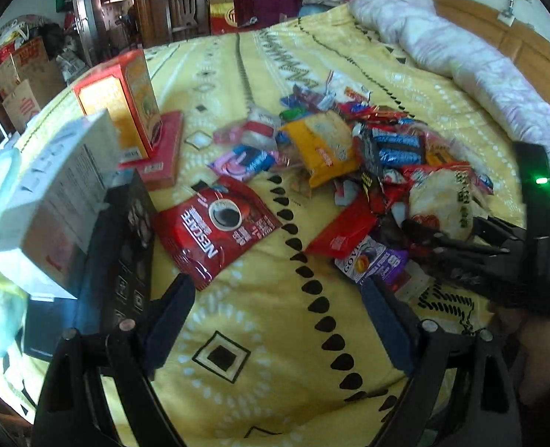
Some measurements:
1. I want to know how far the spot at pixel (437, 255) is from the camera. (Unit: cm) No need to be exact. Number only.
12
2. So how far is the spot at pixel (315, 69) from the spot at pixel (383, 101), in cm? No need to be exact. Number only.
20
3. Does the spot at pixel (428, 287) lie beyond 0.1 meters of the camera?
Yes
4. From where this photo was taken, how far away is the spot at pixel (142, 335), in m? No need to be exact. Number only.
0.06
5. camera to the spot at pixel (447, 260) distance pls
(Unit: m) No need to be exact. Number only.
0.12
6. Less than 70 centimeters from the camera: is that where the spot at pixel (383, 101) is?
Yes
